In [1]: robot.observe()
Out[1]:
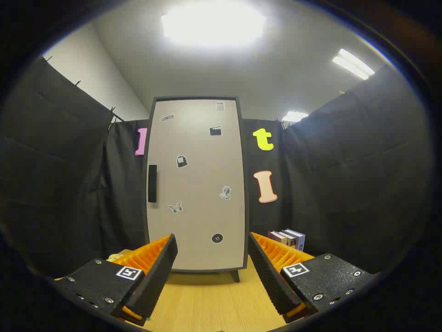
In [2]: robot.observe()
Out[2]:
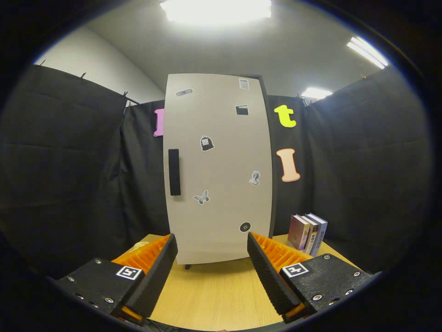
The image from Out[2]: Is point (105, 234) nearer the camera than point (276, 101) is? yes
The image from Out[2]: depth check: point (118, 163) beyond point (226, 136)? yes
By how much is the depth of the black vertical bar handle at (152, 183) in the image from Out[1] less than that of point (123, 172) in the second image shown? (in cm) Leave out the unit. 62
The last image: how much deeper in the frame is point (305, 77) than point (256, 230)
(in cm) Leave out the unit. 133
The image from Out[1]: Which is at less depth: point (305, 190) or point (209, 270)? point (209, 270)
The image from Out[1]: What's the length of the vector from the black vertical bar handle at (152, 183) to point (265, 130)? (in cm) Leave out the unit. 132
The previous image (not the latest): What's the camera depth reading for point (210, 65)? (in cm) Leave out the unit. 166
